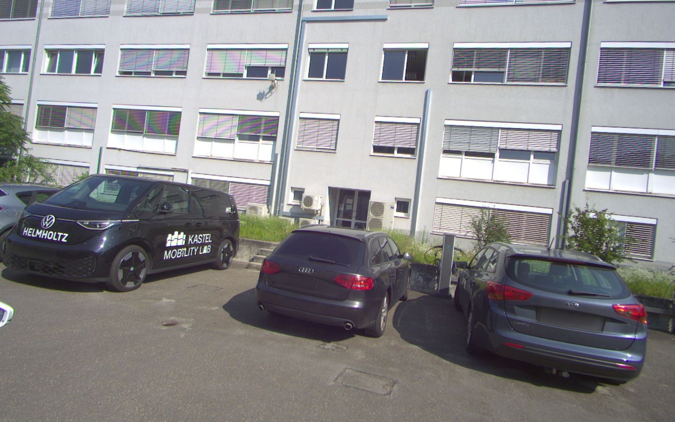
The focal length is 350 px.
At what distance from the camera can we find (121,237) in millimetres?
5371

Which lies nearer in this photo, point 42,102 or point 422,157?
point 422,157

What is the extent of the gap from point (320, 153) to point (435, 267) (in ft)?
27.3

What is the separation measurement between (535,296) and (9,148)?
87.9ft

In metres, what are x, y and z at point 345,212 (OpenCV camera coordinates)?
(0.33, -0.39, 19.13)

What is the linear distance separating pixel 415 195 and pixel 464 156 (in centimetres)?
245

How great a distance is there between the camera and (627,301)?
358 centimetres

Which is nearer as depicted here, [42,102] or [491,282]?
[491,282]

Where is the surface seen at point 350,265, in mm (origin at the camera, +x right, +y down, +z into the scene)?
(134, 522, 4181)

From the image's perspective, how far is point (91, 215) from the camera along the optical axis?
525 cm

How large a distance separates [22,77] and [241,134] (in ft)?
46.7

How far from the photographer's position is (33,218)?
5.31 metres

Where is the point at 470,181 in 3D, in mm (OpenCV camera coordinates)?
(5230, -1477, 13770)

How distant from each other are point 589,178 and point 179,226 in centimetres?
1399

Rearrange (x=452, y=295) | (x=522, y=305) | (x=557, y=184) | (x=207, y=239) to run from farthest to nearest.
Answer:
1. (x=557, y=184)
2. (x=452, y=295)
3. (x=207, y=239)
4. (x=522, y=305)

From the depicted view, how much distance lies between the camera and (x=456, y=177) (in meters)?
14.0

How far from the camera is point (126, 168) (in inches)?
699

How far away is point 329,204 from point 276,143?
3.65 meters

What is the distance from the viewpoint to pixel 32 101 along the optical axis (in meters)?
19.4

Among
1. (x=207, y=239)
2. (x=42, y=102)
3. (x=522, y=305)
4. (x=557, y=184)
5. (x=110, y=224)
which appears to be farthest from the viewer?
(x=42, y=102)

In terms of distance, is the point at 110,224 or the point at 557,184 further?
the point at 557,184

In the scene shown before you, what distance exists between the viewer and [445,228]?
14.0 meters

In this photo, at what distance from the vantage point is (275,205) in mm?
15708
